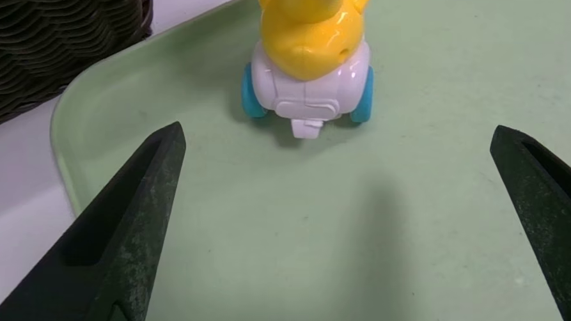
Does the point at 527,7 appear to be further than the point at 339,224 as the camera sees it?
Yes

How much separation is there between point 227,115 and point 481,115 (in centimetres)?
11.8

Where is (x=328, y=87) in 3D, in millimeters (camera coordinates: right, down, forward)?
(17, -28, 160)

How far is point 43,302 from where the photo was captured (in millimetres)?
69

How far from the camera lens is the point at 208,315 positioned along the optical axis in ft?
0.53

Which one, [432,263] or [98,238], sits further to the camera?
[432,263]

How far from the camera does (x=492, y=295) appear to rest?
0.15m

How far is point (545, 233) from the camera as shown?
0.302 ft

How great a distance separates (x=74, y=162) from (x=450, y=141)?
17.0 cm

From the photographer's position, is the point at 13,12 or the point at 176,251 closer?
the point at 13,12

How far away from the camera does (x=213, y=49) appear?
214 millimetres

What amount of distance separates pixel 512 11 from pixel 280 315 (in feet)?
0.62

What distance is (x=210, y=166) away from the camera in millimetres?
188

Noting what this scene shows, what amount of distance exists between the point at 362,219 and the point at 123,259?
110mm

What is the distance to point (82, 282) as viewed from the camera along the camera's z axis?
72 mm

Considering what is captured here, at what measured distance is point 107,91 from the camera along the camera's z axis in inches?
8.20

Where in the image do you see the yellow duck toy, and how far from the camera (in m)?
[309, 27], 0.147 m

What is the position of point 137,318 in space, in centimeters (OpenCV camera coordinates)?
(-3.0, 3.2, 8.6)
